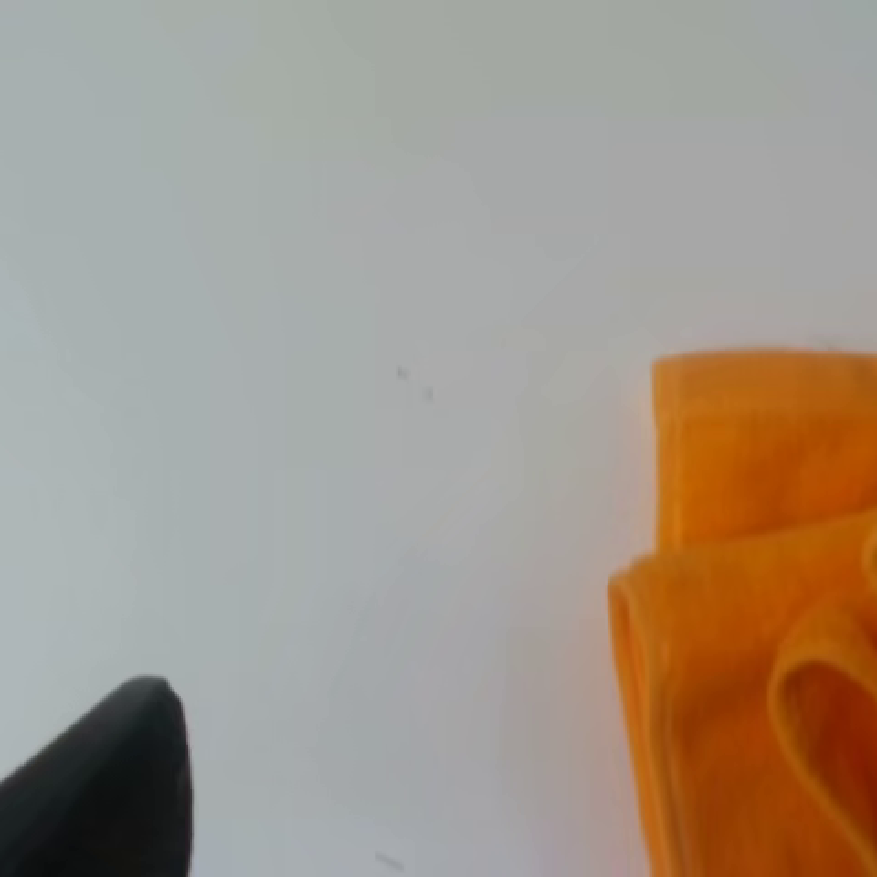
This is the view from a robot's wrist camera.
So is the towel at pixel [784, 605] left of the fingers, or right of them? right
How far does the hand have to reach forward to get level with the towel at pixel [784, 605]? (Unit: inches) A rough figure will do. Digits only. 4
